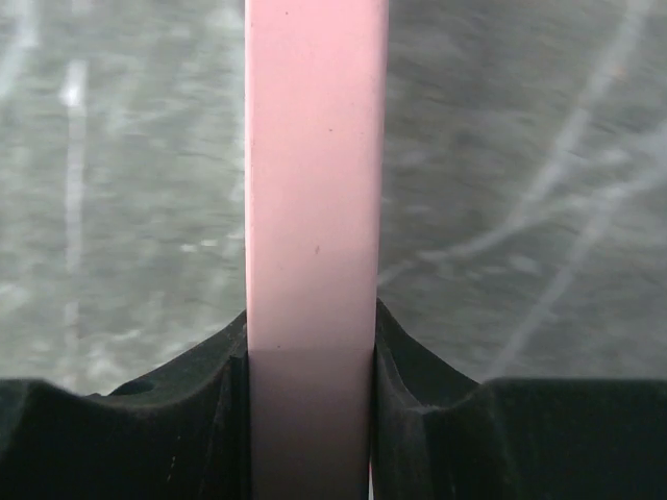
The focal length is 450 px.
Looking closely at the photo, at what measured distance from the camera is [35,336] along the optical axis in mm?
244

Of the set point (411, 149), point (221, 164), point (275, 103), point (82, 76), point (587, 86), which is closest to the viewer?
point (275, 103)

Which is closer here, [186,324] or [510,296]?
[510,296]

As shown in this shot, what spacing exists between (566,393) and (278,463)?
79 millimetres

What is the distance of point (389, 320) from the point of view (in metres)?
0.116

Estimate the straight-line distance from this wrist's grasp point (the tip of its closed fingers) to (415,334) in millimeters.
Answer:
37

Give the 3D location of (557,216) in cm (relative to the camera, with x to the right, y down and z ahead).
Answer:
(6.9, -1.0, 13.8)

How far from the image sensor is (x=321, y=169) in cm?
8.6

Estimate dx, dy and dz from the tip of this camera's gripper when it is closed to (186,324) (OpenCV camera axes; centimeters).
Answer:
(-6.1, 1.5, 5.2)

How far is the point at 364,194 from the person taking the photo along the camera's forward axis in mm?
89

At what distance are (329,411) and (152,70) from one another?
161mm

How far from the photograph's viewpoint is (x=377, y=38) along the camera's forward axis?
8.5cm

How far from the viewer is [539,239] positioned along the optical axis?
14.1cm

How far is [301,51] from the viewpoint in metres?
0.082

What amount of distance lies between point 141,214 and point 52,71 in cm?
8.1

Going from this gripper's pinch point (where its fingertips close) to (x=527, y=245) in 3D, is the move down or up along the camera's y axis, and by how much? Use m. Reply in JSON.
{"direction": "up", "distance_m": 0.019}

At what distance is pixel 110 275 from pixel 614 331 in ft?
0.679

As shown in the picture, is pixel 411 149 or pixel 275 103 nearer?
pixel 275 103

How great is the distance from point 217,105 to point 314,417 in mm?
131

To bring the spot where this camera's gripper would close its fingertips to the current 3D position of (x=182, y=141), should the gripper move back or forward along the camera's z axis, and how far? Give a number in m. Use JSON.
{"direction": "forward", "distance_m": 0.038}

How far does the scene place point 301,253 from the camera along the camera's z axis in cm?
8.8

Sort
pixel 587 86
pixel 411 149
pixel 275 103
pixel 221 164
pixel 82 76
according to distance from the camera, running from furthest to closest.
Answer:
pixel 82 76 → pixel 221 164 → pixel 411 149 → pixel 587 86 → pixel 275 103

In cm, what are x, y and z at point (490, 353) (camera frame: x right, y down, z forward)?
(5.3, 3.5, 15.2)

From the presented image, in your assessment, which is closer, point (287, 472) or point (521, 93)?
point (287, 472)

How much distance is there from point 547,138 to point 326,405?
0.102 metres

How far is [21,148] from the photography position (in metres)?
0.226

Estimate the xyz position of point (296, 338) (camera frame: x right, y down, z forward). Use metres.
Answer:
(-0.008, 0.018, 0.093)
